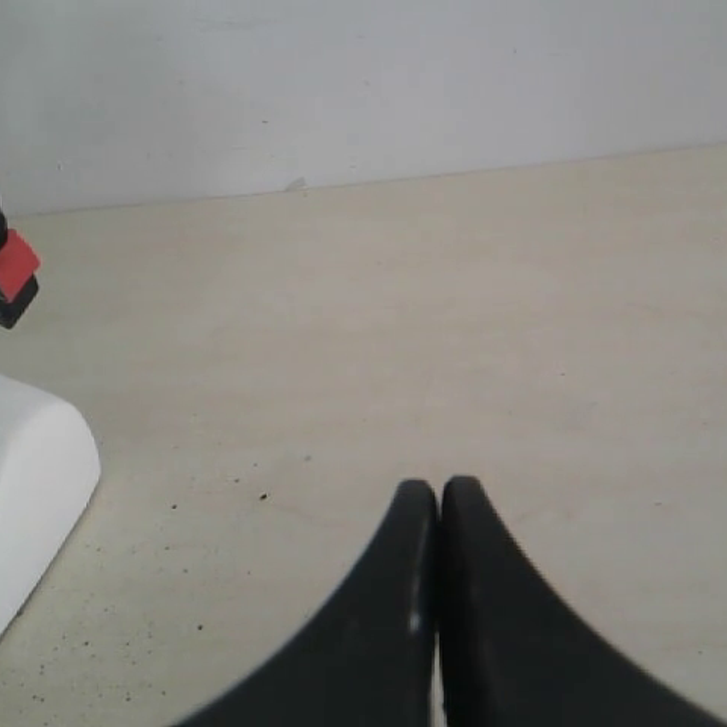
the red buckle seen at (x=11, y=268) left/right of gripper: left
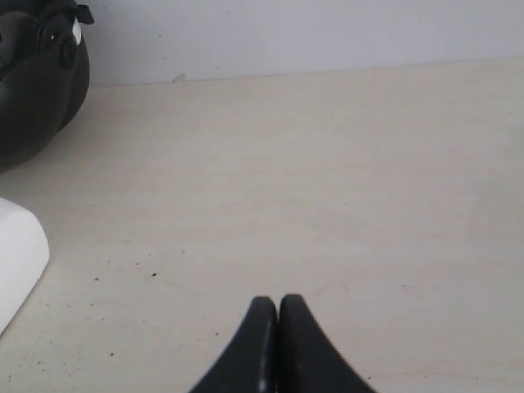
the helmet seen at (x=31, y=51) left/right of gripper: left
